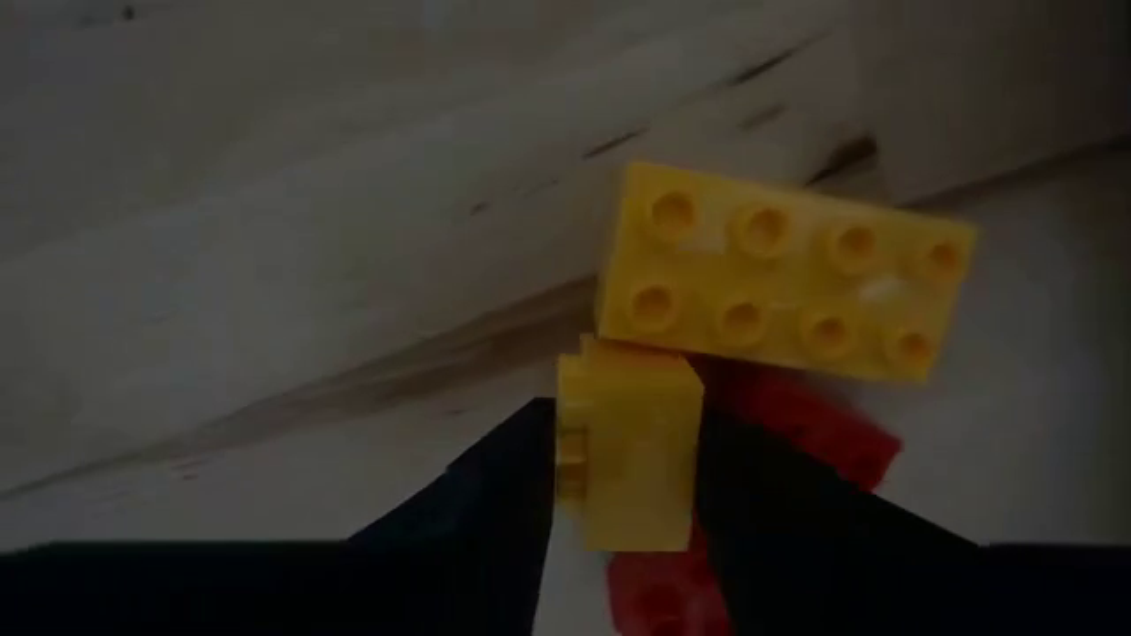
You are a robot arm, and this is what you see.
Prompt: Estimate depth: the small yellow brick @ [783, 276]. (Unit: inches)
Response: About 4.0 in

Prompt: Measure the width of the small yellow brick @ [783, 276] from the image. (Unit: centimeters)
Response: About 3.0 cm

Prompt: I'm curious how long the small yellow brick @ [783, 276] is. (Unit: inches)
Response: About 2.4 in

